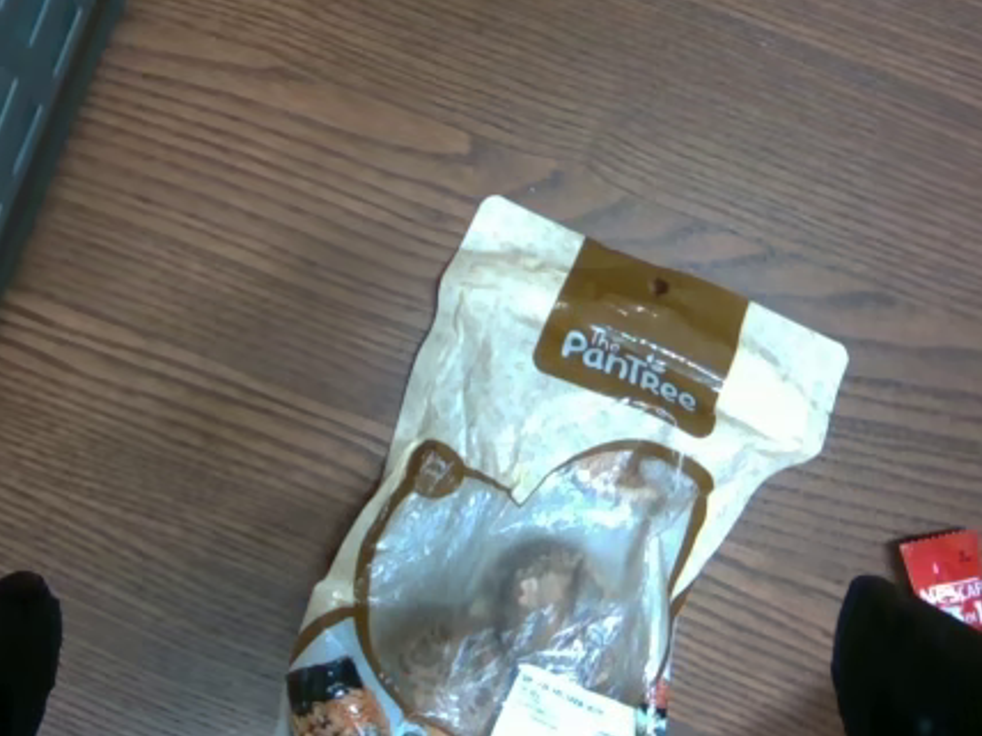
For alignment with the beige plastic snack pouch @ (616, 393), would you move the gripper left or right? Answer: Right.
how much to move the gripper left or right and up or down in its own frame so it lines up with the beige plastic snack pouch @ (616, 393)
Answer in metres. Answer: Right: 0.064 metres, then down: 0.058 metres.
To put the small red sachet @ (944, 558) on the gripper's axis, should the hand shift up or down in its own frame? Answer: Down.
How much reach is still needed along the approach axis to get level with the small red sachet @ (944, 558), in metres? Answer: About 0.160 metres.
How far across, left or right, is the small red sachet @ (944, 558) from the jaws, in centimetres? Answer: Right: 20.4 centimetres.
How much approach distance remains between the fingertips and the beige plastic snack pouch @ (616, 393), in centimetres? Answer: About 16.3 centimetres.
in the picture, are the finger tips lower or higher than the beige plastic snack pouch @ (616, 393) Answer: Lower.
